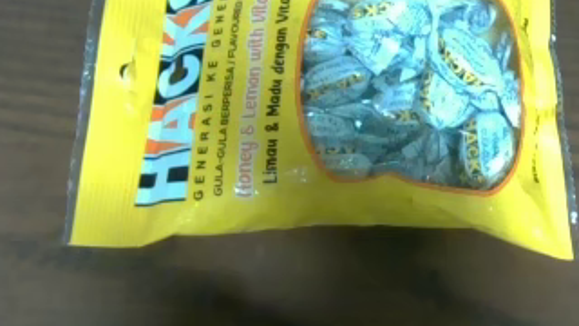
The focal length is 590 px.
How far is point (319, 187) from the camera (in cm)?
18.1
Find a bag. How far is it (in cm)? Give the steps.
Pixel: (308, 98)
Edge pixels: (82, 92), (559, 105)
Size in the image = √((559 − 82)² + (105 − 92)²) = 477 px
Physical size ≈ 16.5 cm
Depth = focal length × physical size ÷ size in the image = 590 × 16.5 ÷ 477 = 20.4 cm
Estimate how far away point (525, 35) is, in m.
0.21
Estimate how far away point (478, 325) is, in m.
0.20
